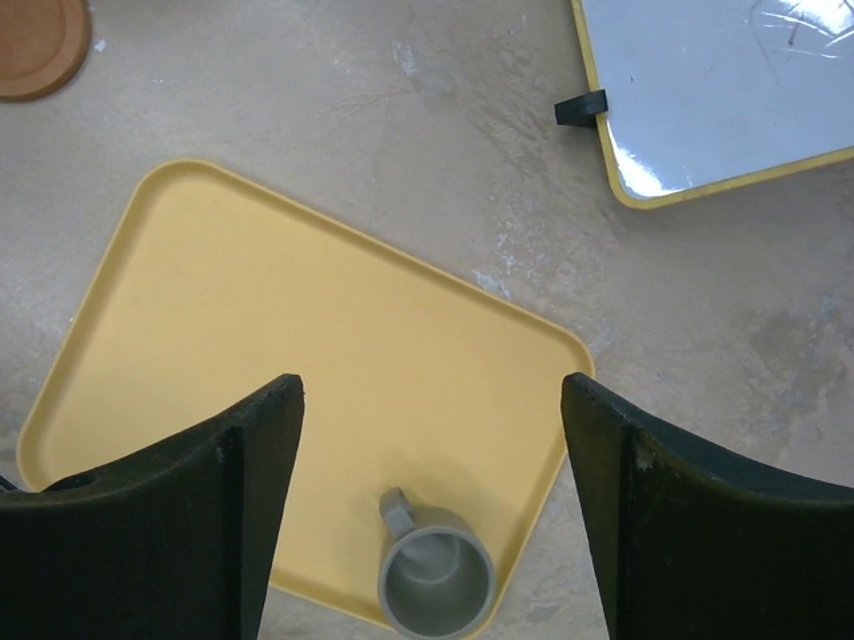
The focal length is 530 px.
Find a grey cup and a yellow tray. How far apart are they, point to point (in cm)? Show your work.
Grey cup: pixel (437, 572), depth: about 33.2 cm
Yellow tray: pixel (230, 287), depth: about 32.1 cm
Gap across the image: about 22.1 cm
Depth gap = 33.2 - 32.1 = 1.1 cm
Distance = sqrt(gap across the image^2 + depth gap^2) = sqrt(22.1^2 + 1.1^2) = 22.1 cm
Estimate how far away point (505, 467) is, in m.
0.35
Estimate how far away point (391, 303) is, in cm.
33.4
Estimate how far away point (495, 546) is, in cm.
34.9
